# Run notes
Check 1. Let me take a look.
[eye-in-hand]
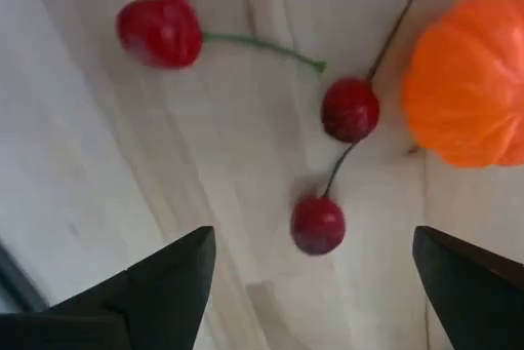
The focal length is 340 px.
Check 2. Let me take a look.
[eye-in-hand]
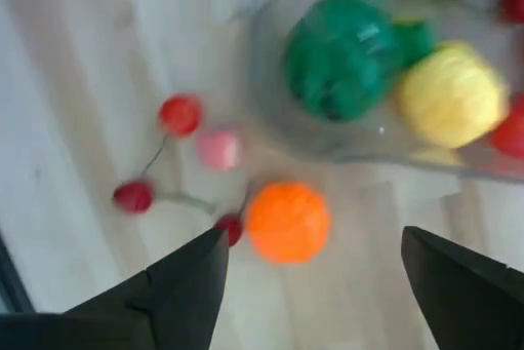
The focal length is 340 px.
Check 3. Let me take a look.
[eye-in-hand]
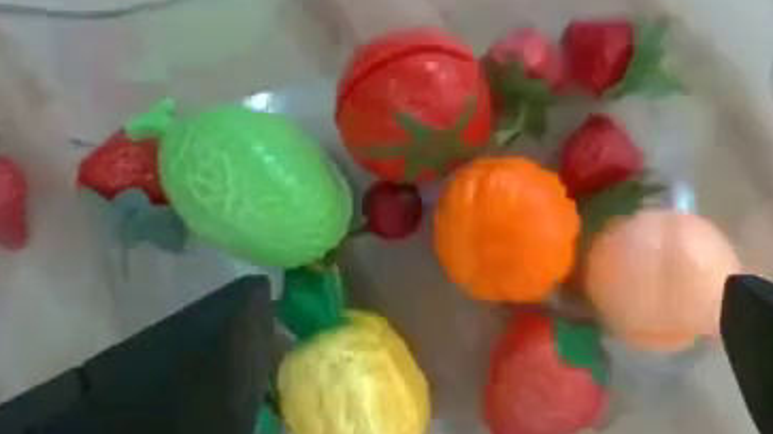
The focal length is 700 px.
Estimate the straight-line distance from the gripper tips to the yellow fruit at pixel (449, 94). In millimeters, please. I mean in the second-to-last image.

108mm

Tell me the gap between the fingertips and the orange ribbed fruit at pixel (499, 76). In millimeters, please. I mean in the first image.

67mm

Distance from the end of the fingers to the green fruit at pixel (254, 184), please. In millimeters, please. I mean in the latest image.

147mm

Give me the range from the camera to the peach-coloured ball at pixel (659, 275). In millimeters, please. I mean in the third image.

231mm

